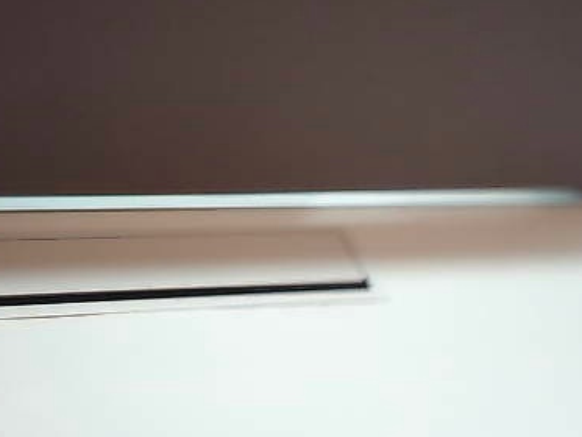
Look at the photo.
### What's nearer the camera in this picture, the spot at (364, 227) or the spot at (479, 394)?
The spot at (479, 394).

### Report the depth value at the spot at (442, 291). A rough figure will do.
59 centimetres.

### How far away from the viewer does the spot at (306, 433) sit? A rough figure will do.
44 centimetres.

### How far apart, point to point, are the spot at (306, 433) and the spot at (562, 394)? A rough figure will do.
19 centimetres.

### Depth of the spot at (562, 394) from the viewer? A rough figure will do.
49 centimetres.

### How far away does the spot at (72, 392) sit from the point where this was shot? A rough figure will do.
45 centimetres.

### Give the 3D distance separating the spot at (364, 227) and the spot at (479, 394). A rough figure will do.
23 centimetres.

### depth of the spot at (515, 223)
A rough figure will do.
71 centimetres.

